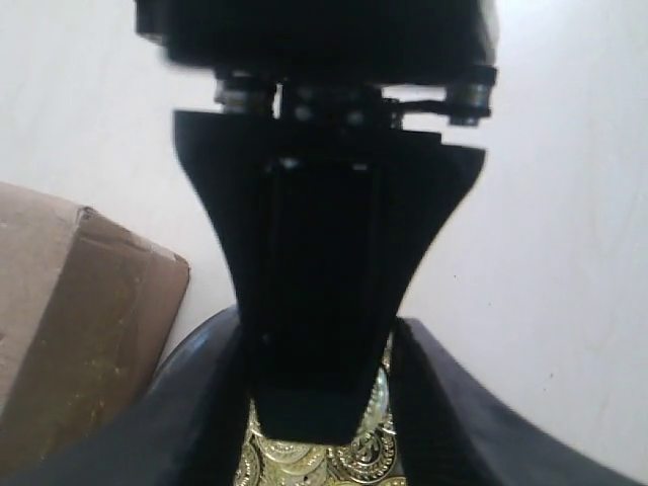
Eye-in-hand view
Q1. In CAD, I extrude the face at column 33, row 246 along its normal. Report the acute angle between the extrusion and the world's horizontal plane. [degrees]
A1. 89

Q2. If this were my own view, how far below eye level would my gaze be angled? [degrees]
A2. 71

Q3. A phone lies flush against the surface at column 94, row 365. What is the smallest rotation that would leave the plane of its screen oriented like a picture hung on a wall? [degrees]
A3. 0

